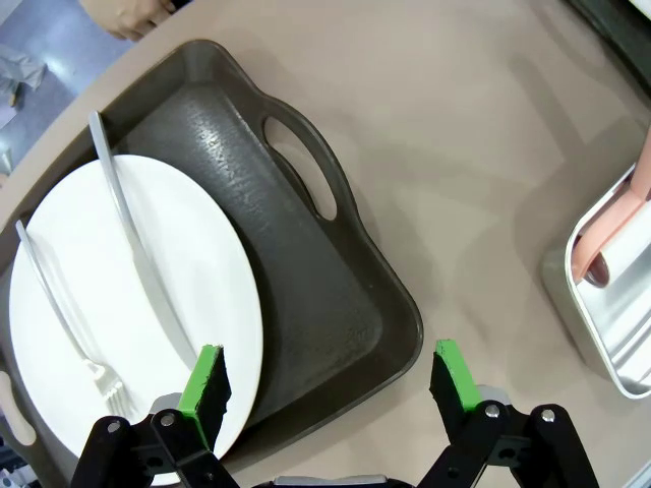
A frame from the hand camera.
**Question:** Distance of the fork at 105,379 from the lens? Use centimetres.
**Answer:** 24

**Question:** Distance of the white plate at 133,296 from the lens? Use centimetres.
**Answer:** 24

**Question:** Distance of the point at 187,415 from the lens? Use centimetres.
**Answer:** 10

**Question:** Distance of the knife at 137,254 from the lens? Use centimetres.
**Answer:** 24

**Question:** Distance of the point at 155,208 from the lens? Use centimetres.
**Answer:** 24

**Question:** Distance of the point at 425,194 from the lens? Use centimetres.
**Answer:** 24

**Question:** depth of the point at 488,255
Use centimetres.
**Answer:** 23

